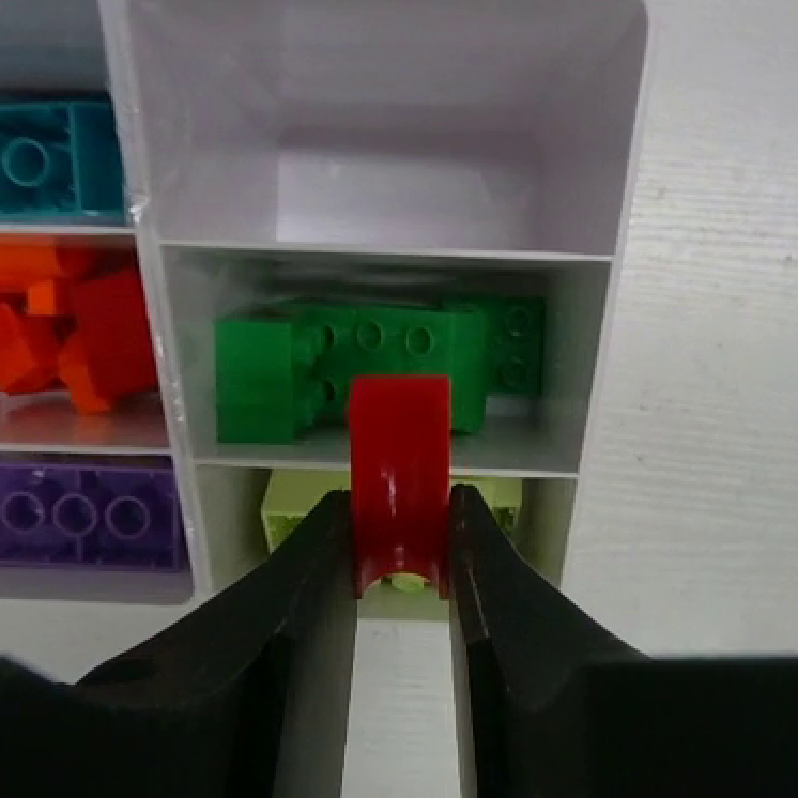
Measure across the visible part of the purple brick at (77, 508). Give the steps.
True size ≈ 3.0 cm
Opposite edges: (76, 568), (79, 468)
Size in pixels = √((79 - 76)² + (568 - 468)²) = 100 px
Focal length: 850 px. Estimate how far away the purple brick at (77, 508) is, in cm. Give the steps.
Depth = focal length × true size / size in pixels = 850 × 3.0 / 100 = 25.5 cm
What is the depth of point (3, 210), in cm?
24.1
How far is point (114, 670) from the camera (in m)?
0.074
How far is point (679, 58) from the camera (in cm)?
27.4
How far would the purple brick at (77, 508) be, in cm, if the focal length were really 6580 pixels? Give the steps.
Depth = focal length × true size / size in pixels = 6580 × 3.0 / 100 = 197.4 cm
